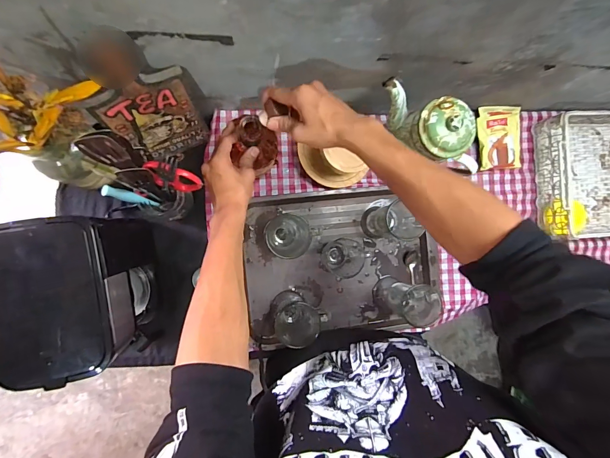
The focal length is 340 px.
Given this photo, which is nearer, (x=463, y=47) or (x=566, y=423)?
(x=566, y=423)

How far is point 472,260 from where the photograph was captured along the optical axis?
12.70 inches

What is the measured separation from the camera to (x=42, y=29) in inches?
14.99

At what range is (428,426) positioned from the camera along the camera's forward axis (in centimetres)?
28.9

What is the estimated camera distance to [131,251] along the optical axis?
0.594 meters

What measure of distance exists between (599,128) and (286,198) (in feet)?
2.339

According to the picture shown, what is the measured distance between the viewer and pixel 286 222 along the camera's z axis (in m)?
0.654

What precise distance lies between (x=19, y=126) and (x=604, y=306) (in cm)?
62.7

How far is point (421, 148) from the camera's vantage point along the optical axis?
55.5 cm

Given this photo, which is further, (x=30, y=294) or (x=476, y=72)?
(x=476, y=72)

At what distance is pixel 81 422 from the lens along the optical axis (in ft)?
3.936

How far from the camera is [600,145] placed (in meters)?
0.751

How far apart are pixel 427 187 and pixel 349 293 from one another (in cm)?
40.3

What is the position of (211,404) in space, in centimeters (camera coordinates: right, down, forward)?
(-8.0, 15.0, 28.9)

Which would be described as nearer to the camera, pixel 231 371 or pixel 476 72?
pixel 231 371

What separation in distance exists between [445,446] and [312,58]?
1.548ft

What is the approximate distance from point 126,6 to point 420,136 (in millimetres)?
423

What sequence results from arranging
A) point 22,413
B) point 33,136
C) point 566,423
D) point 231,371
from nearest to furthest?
point 566,423, point 231,371, point 33,136, point 22,413

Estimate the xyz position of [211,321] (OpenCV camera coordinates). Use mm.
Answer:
(-98, 97, 354)

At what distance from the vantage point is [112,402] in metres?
1.212

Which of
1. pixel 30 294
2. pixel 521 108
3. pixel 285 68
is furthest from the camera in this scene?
pixel 521 108

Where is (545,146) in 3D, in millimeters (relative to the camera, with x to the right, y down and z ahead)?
(500, -171, 701)

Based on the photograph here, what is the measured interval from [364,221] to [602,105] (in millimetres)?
582
